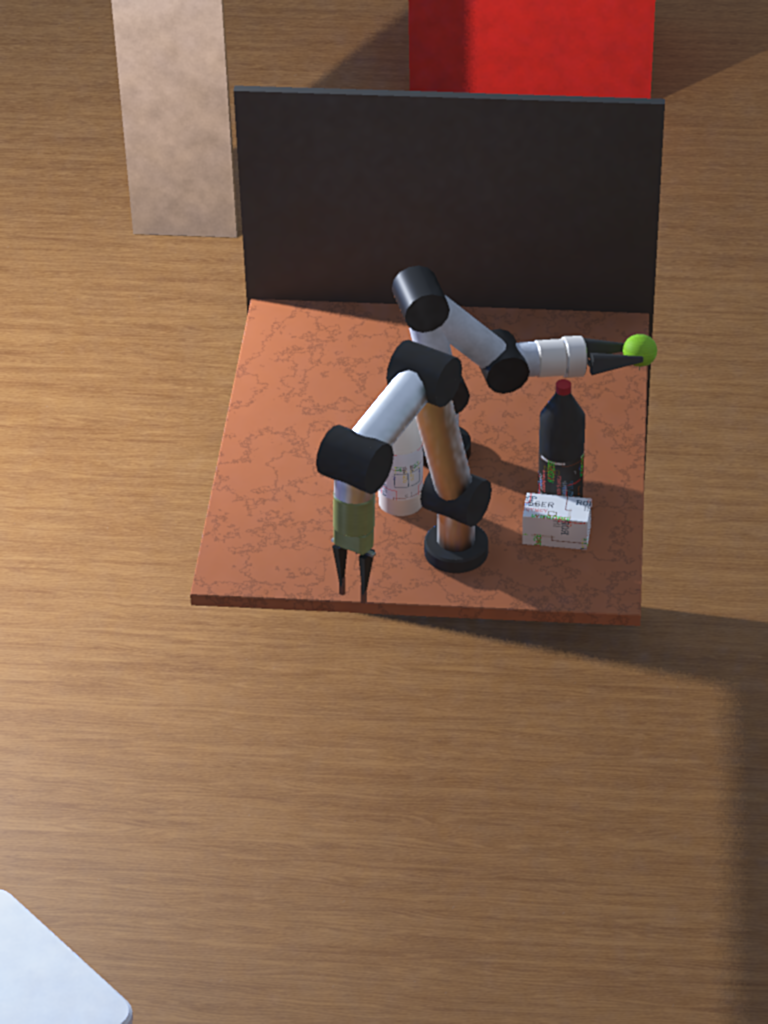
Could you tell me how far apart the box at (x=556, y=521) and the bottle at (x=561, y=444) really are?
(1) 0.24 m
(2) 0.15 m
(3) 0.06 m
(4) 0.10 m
(2)
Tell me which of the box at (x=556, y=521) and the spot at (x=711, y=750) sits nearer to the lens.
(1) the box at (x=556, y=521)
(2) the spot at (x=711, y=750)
(1)
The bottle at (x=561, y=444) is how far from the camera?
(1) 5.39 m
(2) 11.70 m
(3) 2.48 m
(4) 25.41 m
(1)
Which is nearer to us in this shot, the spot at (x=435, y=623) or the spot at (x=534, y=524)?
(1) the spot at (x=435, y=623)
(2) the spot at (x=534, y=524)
(2)
